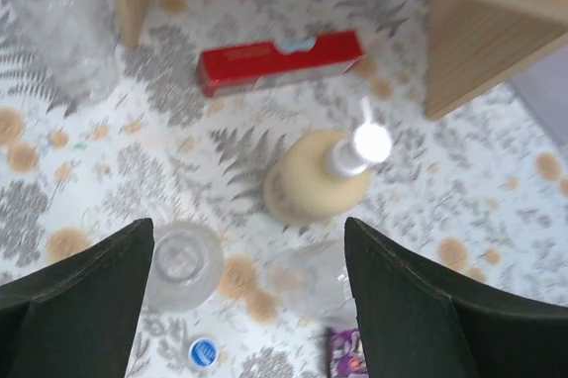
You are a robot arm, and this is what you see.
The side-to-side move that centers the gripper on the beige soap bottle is 6 cm to the right.
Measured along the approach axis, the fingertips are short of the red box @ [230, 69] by 27 cm.
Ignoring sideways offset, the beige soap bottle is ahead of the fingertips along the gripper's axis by 12 cm.
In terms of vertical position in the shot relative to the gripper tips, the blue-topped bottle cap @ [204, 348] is further down.
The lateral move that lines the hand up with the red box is 2 cm to the left.
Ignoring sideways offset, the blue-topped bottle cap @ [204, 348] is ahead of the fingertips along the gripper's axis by 3 cm.
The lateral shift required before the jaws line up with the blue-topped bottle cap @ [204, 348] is 4 cm to the left.
